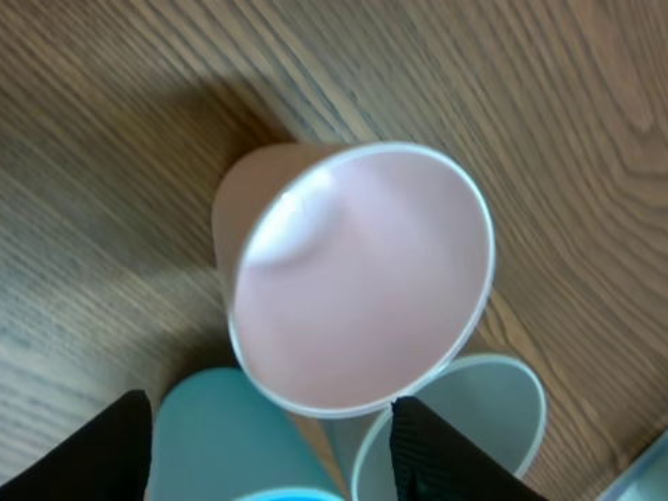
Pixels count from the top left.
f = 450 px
Query: In the gripper's camera frame: up or down to point at the tall blue plastic cup near x=234, y=452?
Result: Down, toward the tall blue plastic cup near x=234, y=452.
Query: how much to nudge the hand left or right for the tall blue plastic cup near x=234, y=452
Answer in inches.
Result: Roughly 0.5 inches to the left for the tall blue plastic cup near x=234, y=452.
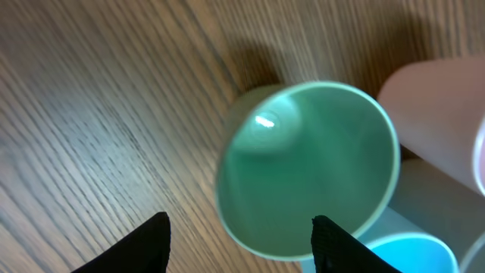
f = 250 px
Query: how much to nudge the hand left or right for the green cup near x=308, y=165
Answer in inches.
Result: Roughly 1.6 inches to the right for the green cup near x=308, y=165.
